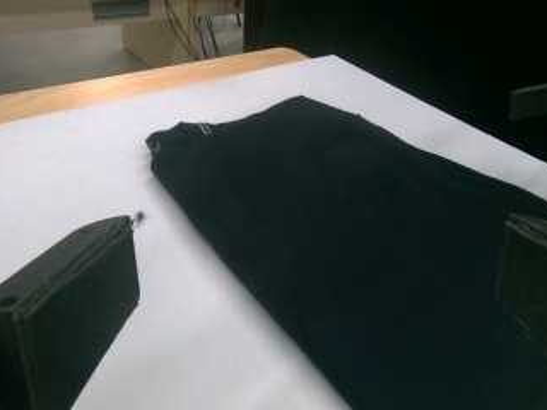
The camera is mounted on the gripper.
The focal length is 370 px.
Say whether the spot at (x=207, y=233) sits closer to the lens than the spot at (x=224, y=161) does. Return a boolean.
true
I want to know how far the spot at (x=111, y=205) is from the camera.
27.8 cm
Work out how far the spot at (x=207, y=233) is from the spot at (x=503, y=163).
35.1 cm
